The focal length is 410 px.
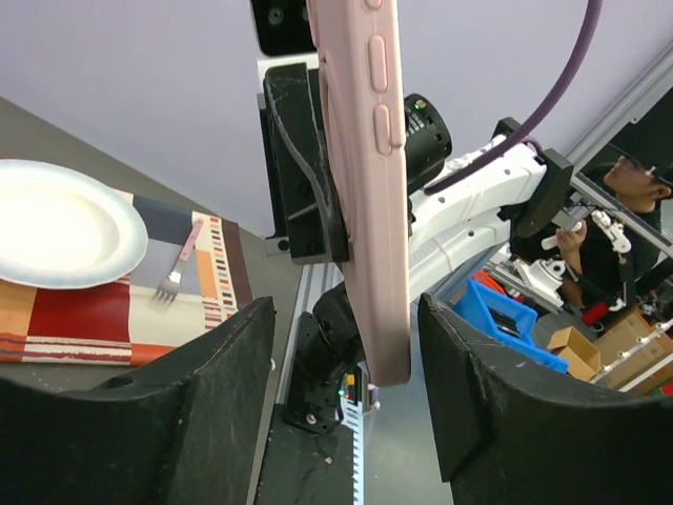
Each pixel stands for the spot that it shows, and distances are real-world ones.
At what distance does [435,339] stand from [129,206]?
54.5 centimetres

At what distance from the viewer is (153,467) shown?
62mm

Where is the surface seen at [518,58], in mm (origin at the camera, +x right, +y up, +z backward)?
(273, 300, -628)

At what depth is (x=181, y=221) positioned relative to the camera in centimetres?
65.2

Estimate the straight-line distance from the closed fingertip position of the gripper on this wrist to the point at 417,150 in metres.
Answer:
0.174

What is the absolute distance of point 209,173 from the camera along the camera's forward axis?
2.435ft

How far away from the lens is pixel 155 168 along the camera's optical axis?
740mm

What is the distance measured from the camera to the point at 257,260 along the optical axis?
0.698 metres

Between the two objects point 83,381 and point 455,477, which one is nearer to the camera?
point 455,477

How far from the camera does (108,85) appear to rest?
66.9 centimetres

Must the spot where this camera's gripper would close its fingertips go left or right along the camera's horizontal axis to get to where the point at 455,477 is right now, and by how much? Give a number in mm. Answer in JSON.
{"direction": "right", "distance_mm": 26}

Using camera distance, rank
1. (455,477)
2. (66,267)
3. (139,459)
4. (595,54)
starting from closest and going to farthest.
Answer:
(139,459), (455,477), (66,267), (595,54)

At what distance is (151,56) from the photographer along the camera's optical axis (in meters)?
0.643

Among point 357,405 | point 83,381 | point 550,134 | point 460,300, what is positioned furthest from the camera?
point 460,300

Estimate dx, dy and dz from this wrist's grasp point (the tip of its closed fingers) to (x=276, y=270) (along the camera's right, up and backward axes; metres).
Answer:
(-0.114, -0.011, -0.556)

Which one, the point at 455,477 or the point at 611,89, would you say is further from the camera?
the point at 611,89

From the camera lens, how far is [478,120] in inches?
26.80

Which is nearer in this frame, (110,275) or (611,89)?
(110,275)

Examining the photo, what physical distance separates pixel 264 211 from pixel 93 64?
362mm

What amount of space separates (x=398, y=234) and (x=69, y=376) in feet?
1.369

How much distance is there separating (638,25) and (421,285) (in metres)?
0.520

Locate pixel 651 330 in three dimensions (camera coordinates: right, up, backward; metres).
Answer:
(2.235, -0.560, -2.932)

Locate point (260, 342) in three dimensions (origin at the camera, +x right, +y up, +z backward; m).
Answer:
(-0.025, -0.027, -0.126)

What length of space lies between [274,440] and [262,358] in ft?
1.268

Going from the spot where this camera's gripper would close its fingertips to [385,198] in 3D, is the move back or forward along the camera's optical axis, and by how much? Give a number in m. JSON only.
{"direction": "back", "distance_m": 0.042}

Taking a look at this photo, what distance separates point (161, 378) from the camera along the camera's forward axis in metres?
0.077
